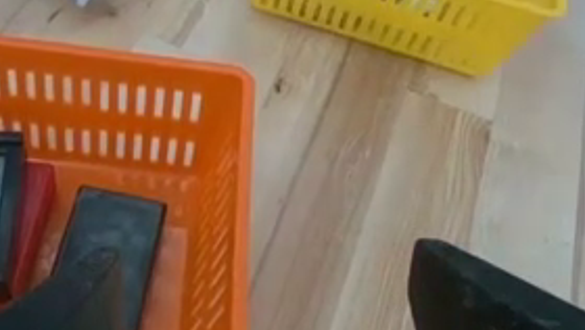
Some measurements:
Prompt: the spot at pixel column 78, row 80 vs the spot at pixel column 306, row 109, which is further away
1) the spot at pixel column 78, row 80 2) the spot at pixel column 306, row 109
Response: 2) the spot at pixel column 306, row 109

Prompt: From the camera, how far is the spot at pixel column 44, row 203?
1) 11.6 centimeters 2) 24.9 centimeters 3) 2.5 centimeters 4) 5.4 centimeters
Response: 2) 24.9 centimeters

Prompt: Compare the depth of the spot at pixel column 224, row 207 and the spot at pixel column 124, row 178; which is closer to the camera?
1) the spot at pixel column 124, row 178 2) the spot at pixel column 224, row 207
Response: 2) the spot at pixel column 224, row 207

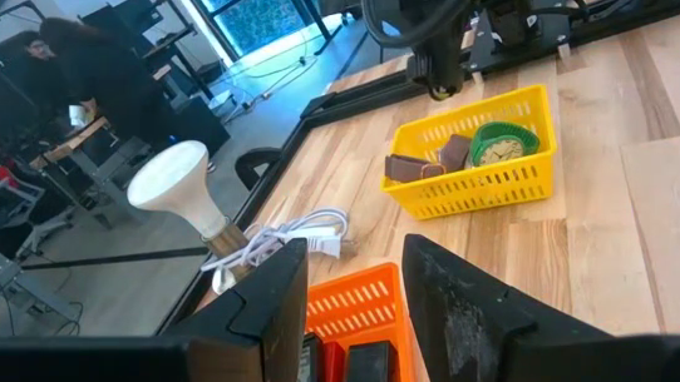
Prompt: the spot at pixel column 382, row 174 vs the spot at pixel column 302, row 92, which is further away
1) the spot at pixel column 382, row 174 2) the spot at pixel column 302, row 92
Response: 2) the spot at pixel column 302, row 92

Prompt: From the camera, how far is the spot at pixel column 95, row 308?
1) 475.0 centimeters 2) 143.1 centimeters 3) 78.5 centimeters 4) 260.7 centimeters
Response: 4) 260.7 centimeters

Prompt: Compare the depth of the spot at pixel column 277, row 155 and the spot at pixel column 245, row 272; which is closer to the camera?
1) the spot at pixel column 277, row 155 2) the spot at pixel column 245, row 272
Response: 2) the spot at pixel column 245, row 272

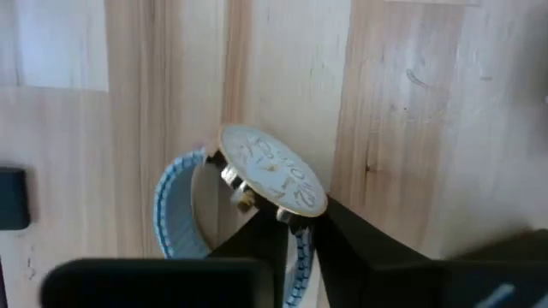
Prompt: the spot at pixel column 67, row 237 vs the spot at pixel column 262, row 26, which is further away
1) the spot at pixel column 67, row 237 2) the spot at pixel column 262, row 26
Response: 1) the spot at pixel column 67, row 237

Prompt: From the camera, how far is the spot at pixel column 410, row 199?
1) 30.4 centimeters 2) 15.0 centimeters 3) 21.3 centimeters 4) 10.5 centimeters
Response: 4) 10.5 centimeters

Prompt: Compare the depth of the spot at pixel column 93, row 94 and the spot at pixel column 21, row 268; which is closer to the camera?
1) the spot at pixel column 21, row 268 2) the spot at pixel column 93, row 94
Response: 2) the spot at pixel column 93, row 94

